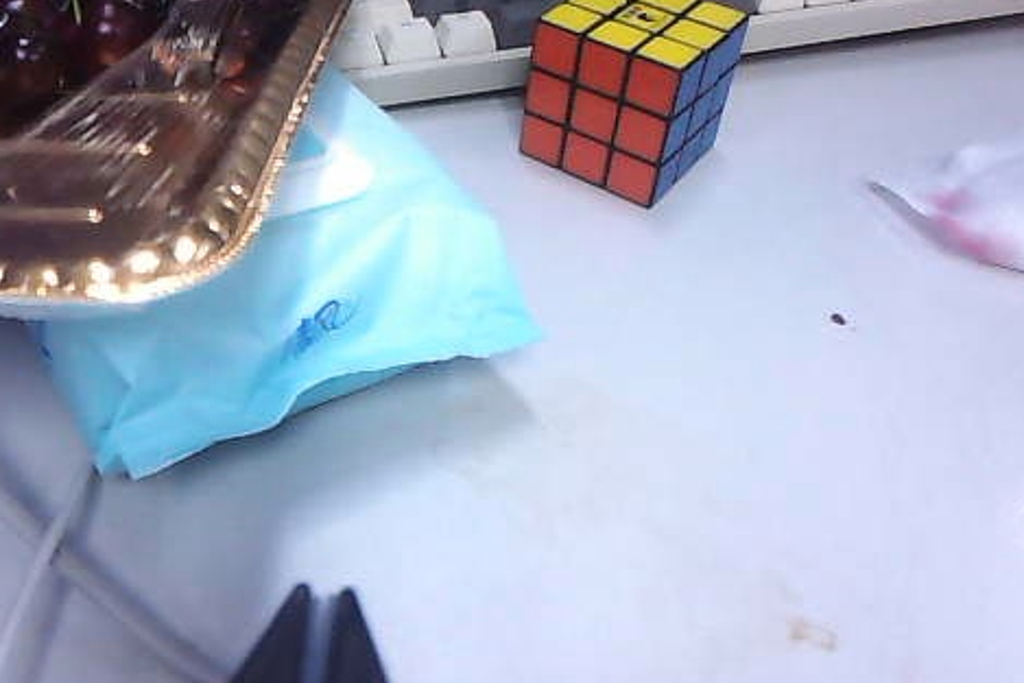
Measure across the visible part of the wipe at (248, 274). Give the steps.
Real span ≈ 11.1 cm
Edge pixels: (45, 351), (464, 193)
Span in the image = √((464 - 45)² + (351 - 193)²) = 448 px
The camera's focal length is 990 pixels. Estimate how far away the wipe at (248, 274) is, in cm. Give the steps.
Depth = focal length × real span / span in the image = 990 × 11.1 / 448 = 24.5 cm
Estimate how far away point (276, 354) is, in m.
0.24
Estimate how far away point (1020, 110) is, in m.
0.41
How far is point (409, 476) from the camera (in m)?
0.26
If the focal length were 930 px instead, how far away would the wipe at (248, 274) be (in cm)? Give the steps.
Depth = focal length × real span / span in the image = 930 × 11.1 / 448 = 23.0 cm
